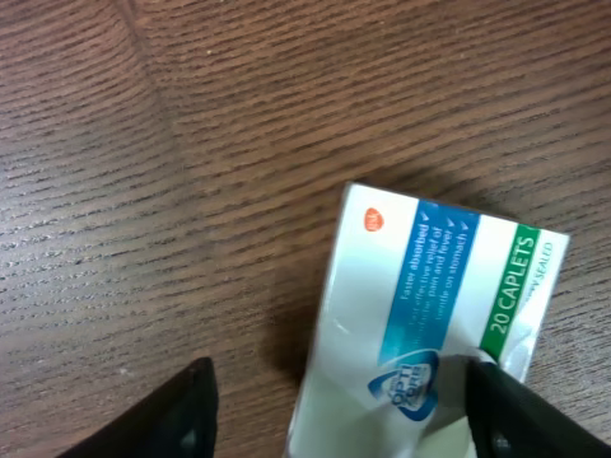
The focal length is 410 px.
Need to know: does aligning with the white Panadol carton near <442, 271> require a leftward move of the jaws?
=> no
